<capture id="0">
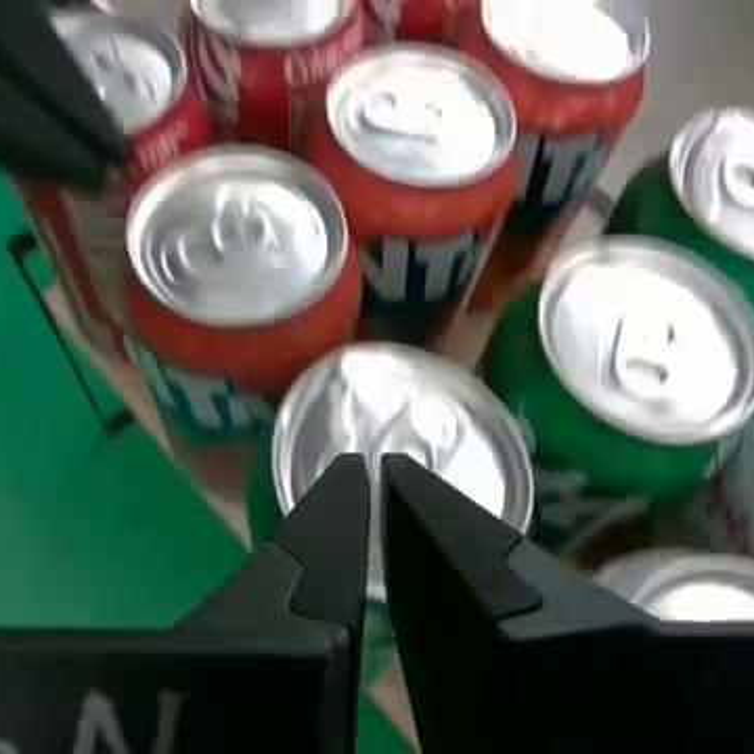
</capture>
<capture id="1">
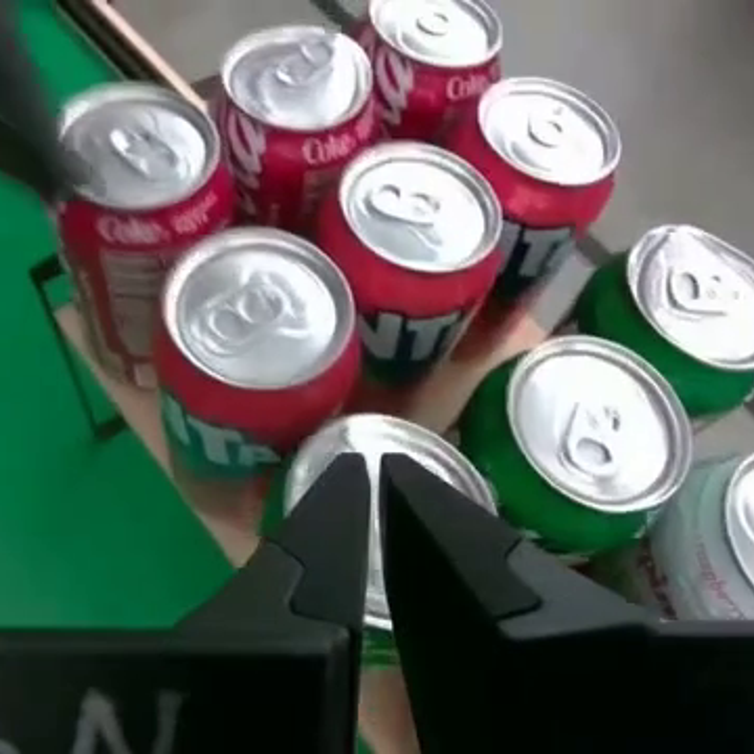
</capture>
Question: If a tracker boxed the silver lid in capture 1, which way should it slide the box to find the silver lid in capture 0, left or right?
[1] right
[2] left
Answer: 2

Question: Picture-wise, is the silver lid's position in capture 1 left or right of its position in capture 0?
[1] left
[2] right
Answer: 2

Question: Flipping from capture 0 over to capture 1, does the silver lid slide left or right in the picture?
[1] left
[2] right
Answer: 2

